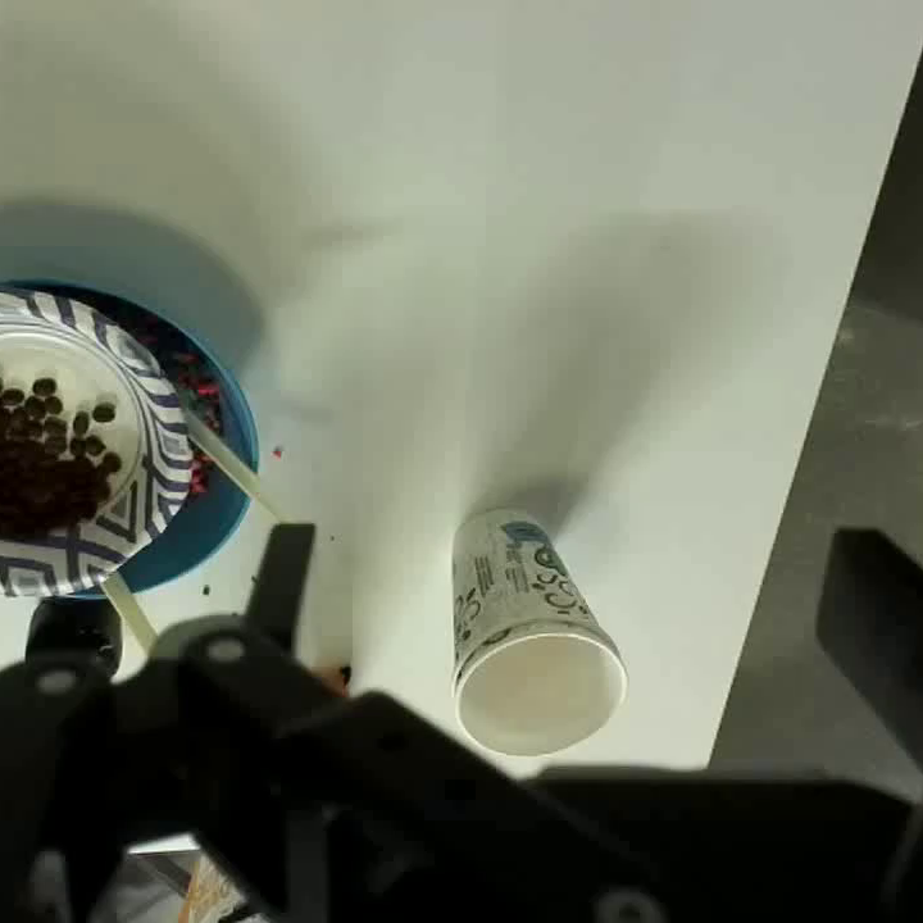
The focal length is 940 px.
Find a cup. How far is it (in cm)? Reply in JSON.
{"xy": [524, 578], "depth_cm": 50.7}
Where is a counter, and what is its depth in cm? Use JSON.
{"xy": [653, 104], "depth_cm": 44.8}
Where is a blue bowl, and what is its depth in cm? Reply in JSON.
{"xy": [198, 531], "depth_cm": 49.4}
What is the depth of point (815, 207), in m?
0.482
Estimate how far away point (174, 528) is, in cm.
50.5
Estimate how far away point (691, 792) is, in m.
0.094
